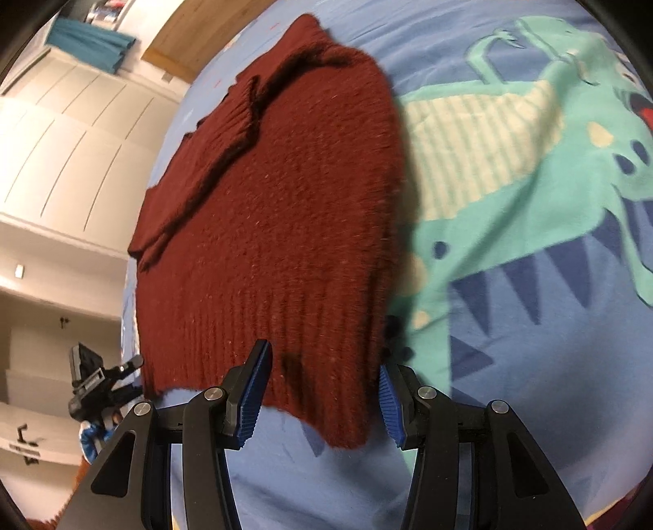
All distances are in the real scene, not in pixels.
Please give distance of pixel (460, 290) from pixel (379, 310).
1.4 inches
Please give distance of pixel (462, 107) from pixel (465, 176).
1.9 inches
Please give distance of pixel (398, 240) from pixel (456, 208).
1.2 inches
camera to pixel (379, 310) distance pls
3.9 inches
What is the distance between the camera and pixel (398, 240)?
4.4 inches
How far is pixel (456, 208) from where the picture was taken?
3.8 inches
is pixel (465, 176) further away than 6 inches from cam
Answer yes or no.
no
